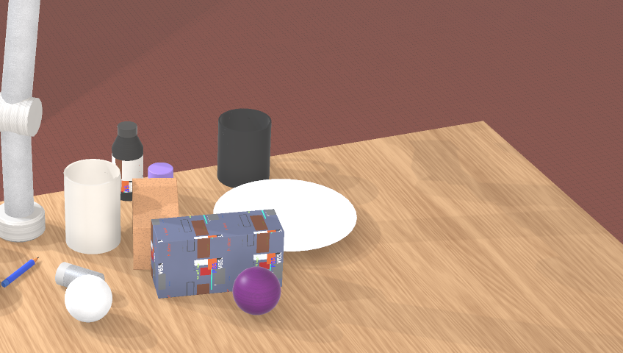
Let me check the distance from the surface at (286,147) to the ball near (256,290).
Options: 109 cm | 733 cm | 388 cm | 205 cm
205 cm
Depth reading at the box near (213,251)?
Options: 138 cm | 227 cm
227 cm
Tell me how far into the scene the mug near (243,146) sits, measured from the camera.
Options: 254 cm | 149 cm | 88 cm
254 cm
Depth reading at the ball near (256,290)?
Options: 418 cm | 222 cm | 785 cm
222 cm
If you measured straight from the surface at (387,155) to the mug near (243,146) with a ruler, what would you get?
Options: 28 cm | 15 cm | 91 cm | 50 cm
28 cm
